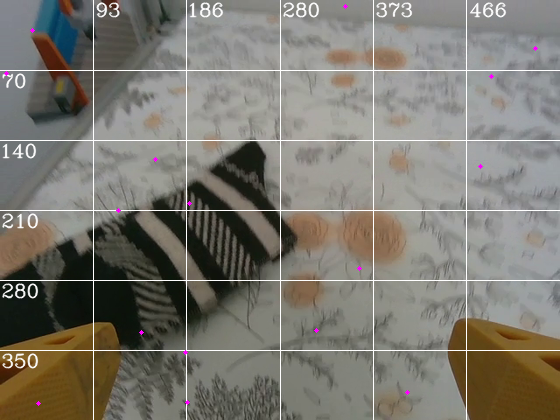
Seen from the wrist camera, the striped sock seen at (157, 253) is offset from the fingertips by 7.0 centimeters left.
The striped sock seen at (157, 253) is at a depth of 19.3 centimeters.
